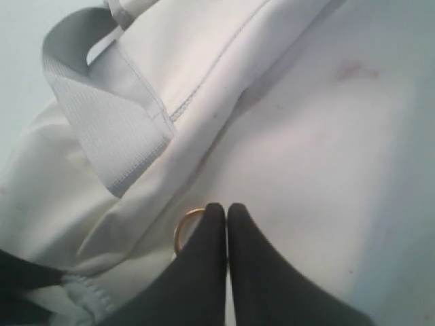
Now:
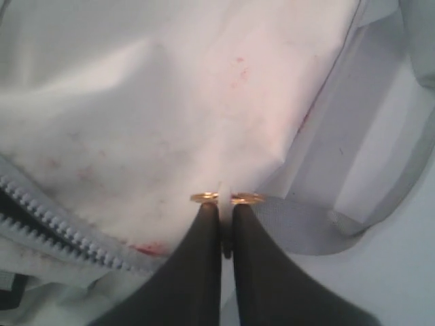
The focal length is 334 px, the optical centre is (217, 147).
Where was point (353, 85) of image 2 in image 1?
out of view
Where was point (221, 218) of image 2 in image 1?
on the gripper
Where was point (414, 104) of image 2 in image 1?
out of view
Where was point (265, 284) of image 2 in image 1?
on the gripper
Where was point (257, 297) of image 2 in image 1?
on the gripper
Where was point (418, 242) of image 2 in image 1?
out of view
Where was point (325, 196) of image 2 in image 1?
out of view
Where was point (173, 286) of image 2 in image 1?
on the gripper
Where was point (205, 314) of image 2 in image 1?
on the gripper
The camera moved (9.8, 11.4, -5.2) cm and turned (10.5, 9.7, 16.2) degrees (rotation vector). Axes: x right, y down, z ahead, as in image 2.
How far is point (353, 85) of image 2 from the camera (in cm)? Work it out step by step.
Match in image 1: out of view, so can't triangulate
Depth by eye ≈ 29.7 cm
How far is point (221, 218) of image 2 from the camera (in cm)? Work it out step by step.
Match in image 1: it moves with the camera, so can't triangulate
Depth by eye ≈ 10.5 cm
